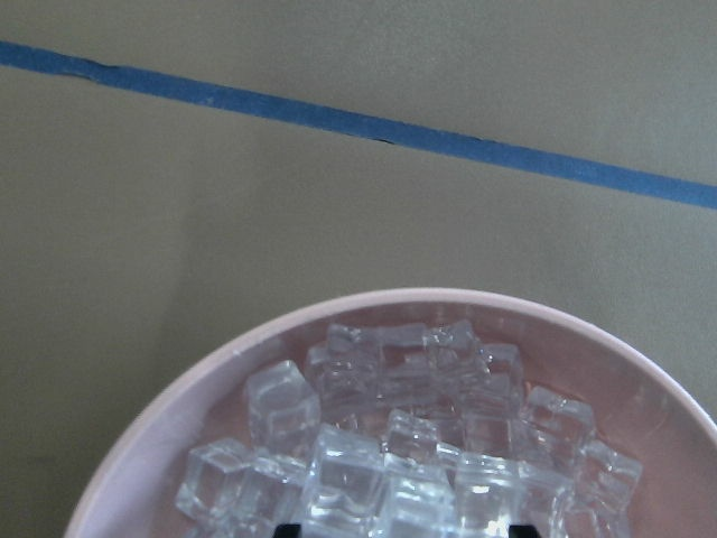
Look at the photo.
The surface at 156,482 is at a depth of 17.6 centimetres.
In the comparison between the surface at 108,112 and the surface at 663,398, the closer to the camera is the surface at 663,398.
Taking depth into account, the surface at 418,363 and the surface at 663,398 are 7.8 centimetres apart.
The depth at the surface at 583,516 is 18.9 centimetres.
